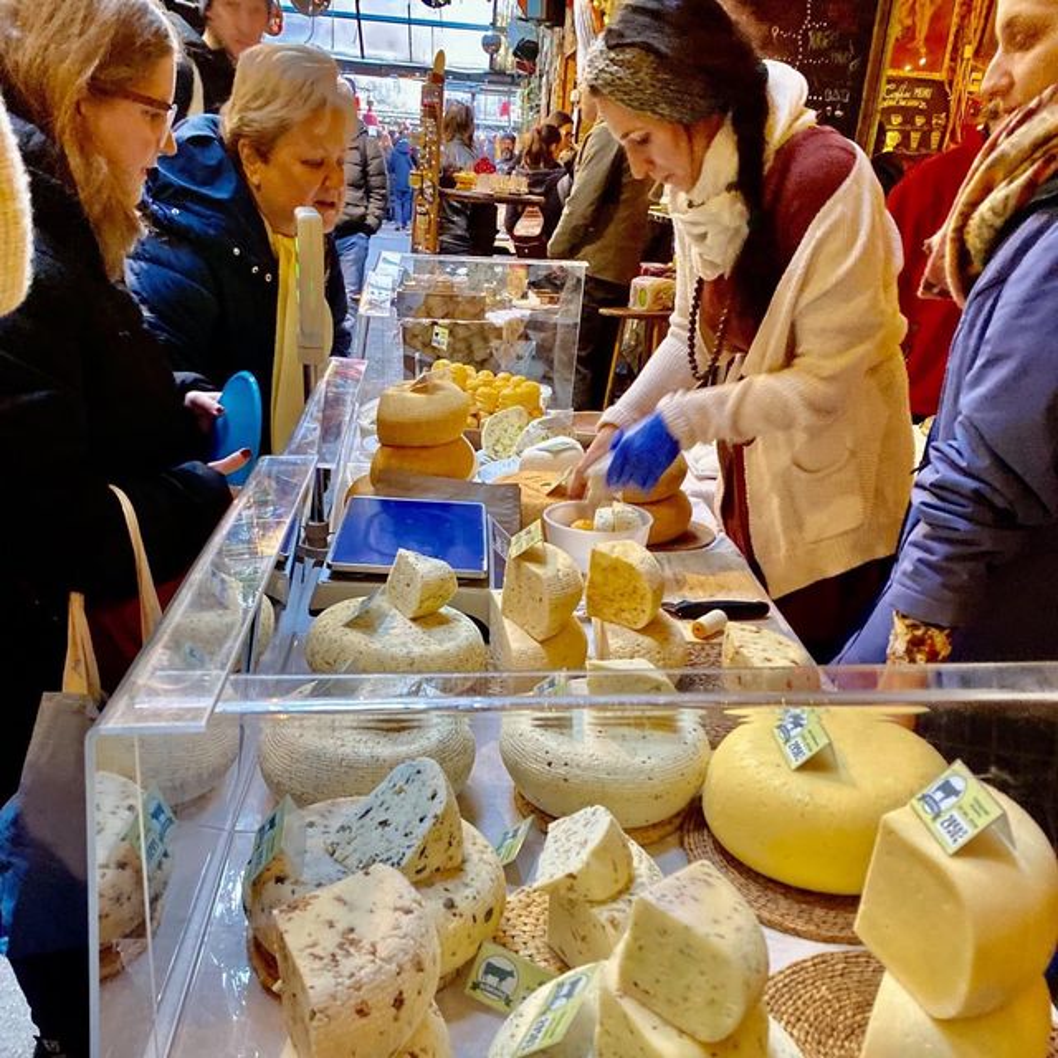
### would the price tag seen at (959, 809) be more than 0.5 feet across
No

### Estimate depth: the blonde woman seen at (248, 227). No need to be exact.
9 feet

